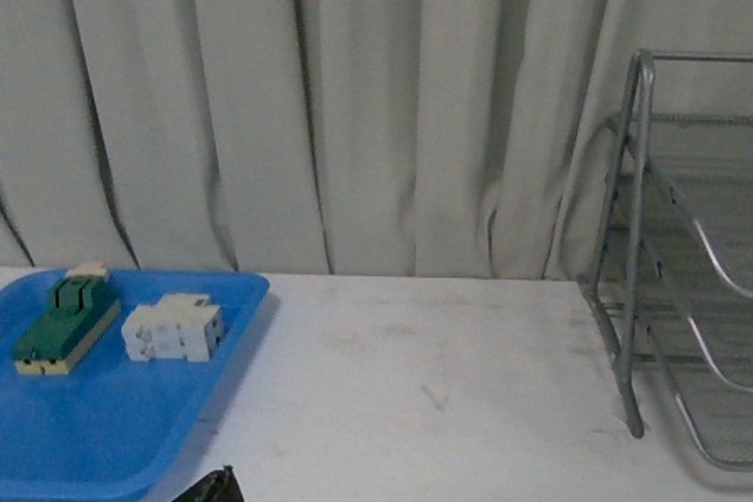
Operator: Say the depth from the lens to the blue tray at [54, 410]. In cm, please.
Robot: 54.1 centimeters
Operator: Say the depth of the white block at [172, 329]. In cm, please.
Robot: 59.1 centimeters
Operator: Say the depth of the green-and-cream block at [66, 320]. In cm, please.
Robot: 60.4 centimeters
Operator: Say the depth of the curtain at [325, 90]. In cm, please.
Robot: 63.0 centimeters
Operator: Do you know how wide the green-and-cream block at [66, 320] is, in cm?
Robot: 5.7 centimeters
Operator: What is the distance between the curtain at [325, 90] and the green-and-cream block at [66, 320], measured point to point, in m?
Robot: 0.318 meters
